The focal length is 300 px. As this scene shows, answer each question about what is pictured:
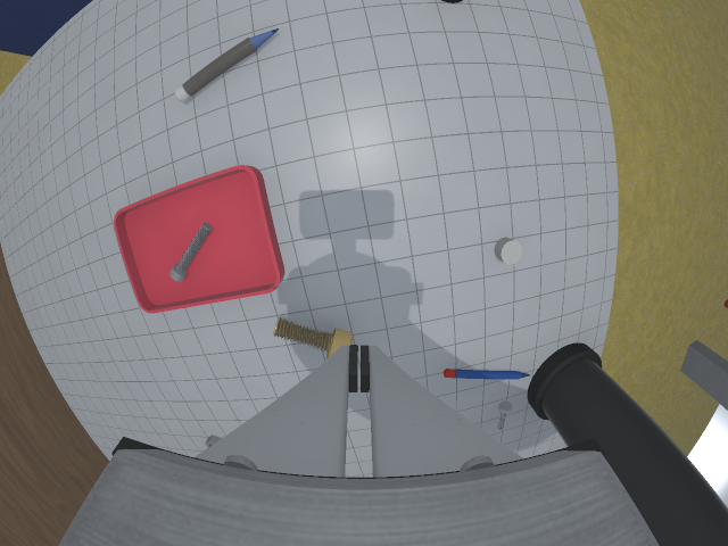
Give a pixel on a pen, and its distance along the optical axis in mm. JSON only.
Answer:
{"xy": [484, 374], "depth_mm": 241}

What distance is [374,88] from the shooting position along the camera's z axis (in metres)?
0.18

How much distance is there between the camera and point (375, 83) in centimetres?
17.6

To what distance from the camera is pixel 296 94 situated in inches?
6.95

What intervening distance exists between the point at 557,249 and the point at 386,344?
16.5cm

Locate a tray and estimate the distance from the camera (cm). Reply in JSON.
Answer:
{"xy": [220, 255], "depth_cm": 20.7}

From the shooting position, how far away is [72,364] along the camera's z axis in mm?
245

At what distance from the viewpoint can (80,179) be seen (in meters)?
0.18

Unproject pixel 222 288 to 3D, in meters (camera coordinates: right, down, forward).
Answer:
(-0.110, 0.012, 0.215)

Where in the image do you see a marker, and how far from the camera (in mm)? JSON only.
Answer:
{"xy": [221, 65], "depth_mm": 156}

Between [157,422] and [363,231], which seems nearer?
[363,231]

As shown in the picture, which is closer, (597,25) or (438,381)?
(438,381)

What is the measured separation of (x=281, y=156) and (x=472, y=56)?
0.516ft

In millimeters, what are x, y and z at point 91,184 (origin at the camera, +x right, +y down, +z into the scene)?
(-247, -80, 184)

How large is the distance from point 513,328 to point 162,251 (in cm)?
30.1

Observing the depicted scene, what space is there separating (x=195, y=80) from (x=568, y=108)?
11.23 inches

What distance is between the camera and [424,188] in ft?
0.65

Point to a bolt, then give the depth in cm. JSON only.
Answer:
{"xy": [313, 336], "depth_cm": 21.4}

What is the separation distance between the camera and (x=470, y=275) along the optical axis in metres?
0.22

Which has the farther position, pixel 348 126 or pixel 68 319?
pixel 68 319

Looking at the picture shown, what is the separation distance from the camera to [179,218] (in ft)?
0.65

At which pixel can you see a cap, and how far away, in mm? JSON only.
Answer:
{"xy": [507, 250], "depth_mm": 202}
